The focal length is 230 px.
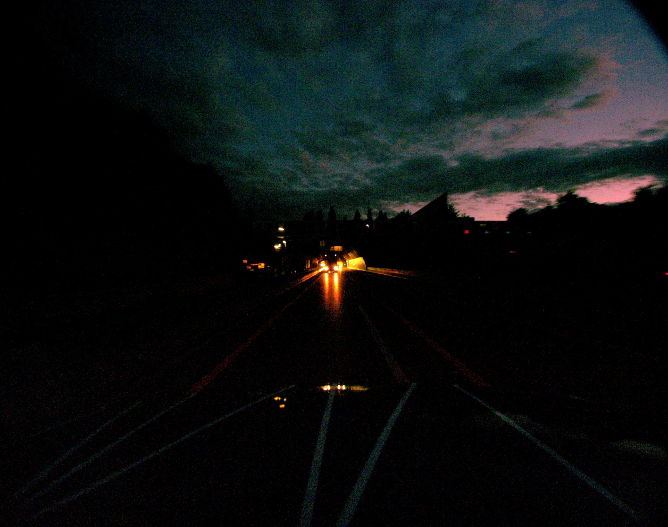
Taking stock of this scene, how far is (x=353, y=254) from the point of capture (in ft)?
220

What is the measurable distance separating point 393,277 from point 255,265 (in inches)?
545

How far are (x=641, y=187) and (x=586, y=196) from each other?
818 centimetres

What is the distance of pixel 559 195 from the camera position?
48095 millimetres

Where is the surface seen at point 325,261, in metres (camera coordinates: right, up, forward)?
(-1.93, 0.93, 45.29)

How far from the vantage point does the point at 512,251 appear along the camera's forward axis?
596 inches

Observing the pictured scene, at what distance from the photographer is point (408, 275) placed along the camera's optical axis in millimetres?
20118

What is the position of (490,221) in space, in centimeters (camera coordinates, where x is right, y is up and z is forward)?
(2651, 757, 4001)

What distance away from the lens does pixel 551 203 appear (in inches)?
1913

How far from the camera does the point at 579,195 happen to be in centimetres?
4646

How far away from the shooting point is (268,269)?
2701cm

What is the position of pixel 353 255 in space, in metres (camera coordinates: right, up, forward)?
(5.33, 3.09, 68.58)

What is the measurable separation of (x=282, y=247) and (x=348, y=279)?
24.4 meters

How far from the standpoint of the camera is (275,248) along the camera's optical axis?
47.5 m

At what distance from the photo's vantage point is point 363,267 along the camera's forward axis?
52.0m
